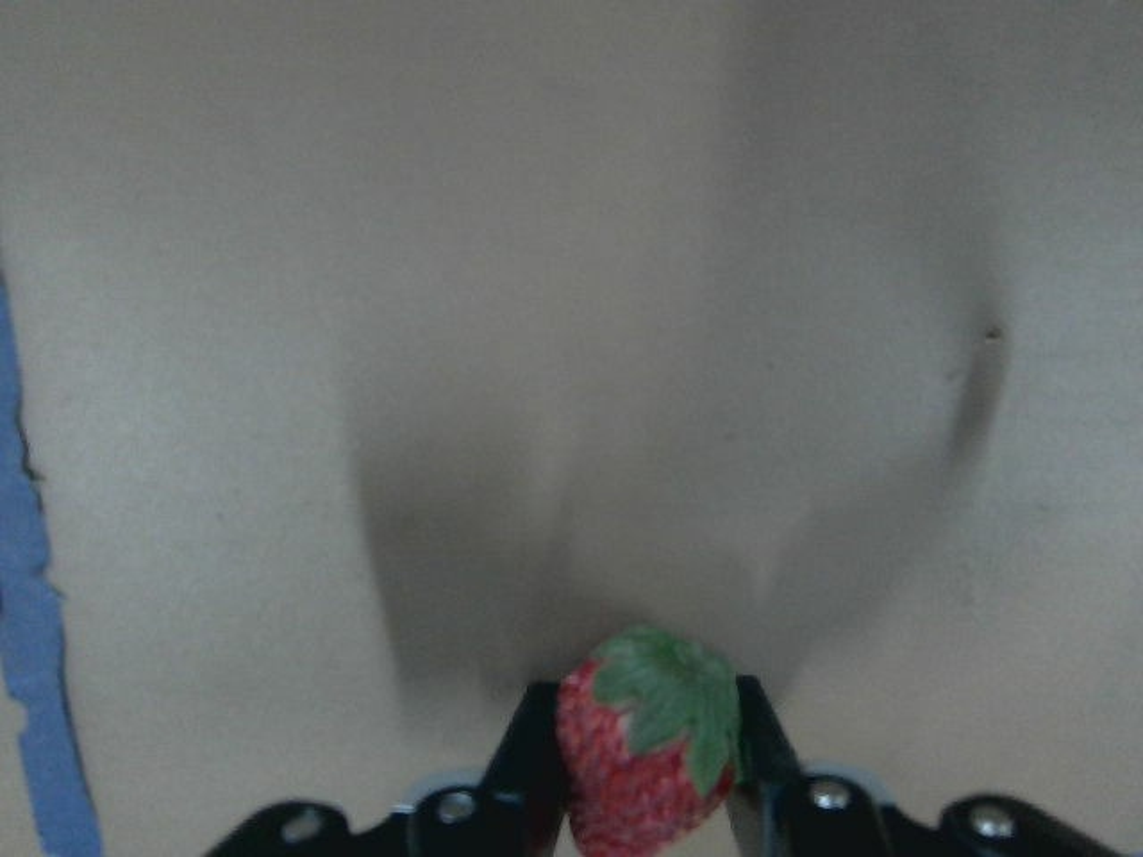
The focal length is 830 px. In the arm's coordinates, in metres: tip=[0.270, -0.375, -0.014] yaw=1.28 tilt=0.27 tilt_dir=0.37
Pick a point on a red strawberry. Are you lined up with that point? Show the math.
Red strawberry: pixel (649, 709)
Going straight down, the gripper lands at: (637, 729)
Gap right in the image ≈ -0.004 m
Gap up in the image ≈ 0.024 m
Image right, in the arm's axes = (cos(yaw), sin(yaw)) = (cos(1.28), sin(1.28)) = (0.287, 0.958)
Image up, in the arm's axes = (-sin(yaw), cos(yaw)) = (-0.958, 0.287)
Move = gap right × image right + gap up × image up = -0.004 × (0.287, 0.958) + 0.024 × (-0.958, 0.287) = (-0.024, 0.003) m
Target = tip + move = (0.270, -0.375) + (-0.024, 0.003) = (0.246, -0.372) m
Distance to move = √((-0.024)² + 0.003²) = 0.024 m
Lined up (within 0.02 m)? 0.024 ≥ 0.02, so no
